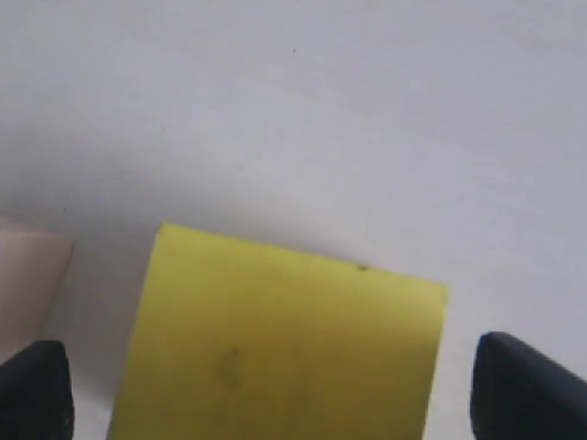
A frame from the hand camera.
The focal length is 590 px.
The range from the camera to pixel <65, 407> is 10.1 centimeters.
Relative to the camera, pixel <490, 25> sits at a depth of 18.1 centimeters.
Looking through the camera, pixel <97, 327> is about 17.9 centimeters away.
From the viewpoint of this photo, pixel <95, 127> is 18.6 centimeters away.
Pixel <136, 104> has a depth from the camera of 18.6 centimeters.
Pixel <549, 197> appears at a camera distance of 17.4 centimeters.
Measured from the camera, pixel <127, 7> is 19.0 centimeters away.
